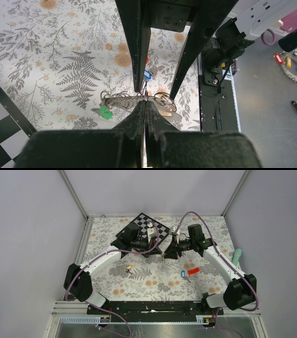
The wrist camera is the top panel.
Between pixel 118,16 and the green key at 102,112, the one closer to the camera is the green key at 102,112.
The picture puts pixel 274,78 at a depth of 0.57 meters.
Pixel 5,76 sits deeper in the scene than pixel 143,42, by 0.18 meters.
